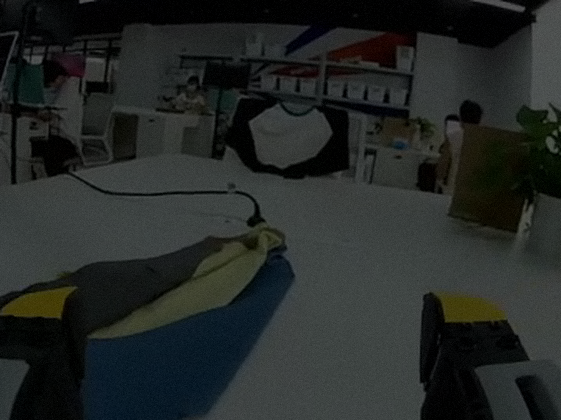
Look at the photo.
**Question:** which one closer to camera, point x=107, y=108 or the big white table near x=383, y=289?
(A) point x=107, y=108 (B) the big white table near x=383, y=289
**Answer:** B

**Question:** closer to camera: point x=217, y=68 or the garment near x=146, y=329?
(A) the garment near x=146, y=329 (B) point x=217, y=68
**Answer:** A

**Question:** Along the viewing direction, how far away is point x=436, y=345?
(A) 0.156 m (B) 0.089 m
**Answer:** B

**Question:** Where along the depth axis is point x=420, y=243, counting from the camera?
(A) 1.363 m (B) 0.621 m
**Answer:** B

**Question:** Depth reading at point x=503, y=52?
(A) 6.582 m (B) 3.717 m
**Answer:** B

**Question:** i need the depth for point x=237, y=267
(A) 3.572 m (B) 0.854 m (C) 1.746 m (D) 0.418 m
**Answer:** D

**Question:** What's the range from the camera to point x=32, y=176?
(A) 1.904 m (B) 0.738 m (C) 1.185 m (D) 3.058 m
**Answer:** A

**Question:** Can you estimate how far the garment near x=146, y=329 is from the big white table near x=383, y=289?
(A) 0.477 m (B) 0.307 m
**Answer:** B

